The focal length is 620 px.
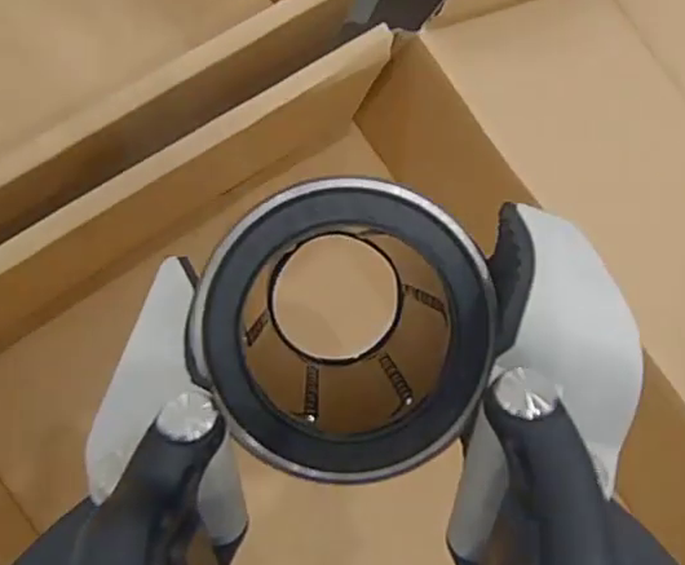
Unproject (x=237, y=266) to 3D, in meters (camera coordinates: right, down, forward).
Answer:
(-0.018, -0.003, 0.106)

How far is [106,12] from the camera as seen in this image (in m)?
0.274

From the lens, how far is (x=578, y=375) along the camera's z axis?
0.310 ft

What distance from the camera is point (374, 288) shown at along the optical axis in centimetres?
28.1

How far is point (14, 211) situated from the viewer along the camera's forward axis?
8.36 inches

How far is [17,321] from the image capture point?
0.237 meters

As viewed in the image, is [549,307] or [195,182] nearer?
[549,307]

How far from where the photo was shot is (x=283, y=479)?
261 millimetres

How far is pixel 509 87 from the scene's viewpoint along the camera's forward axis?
0.251 metres

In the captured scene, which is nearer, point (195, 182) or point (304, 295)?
point (195, 182)

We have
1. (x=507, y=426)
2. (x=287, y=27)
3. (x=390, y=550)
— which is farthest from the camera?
(x=390, y=550)

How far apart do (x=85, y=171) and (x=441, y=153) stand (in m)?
0.137

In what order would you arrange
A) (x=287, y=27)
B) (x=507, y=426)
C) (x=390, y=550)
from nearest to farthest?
(x=507, y=426) < (x=287, y=27) < (x=390, y=550)

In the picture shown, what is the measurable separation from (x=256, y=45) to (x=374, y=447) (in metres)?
0.168

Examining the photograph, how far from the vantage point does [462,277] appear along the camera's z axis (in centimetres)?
10.6

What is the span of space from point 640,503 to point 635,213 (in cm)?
13.6

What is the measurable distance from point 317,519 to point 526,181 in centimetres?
16.1

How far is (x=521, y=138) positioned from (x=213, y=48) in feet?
0.393

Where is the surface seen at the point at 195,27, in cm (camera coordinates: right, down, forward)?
(-6.8, -11.6, 28.1)

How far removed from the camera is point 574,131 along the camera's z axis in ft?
0.870

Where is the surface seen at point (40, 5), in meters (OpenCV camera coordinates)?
(-0.132, -0.120, 0.268)

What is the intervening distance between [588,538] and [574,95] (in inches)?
9.95

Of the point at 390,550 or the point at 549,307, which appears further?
the point at 390,550
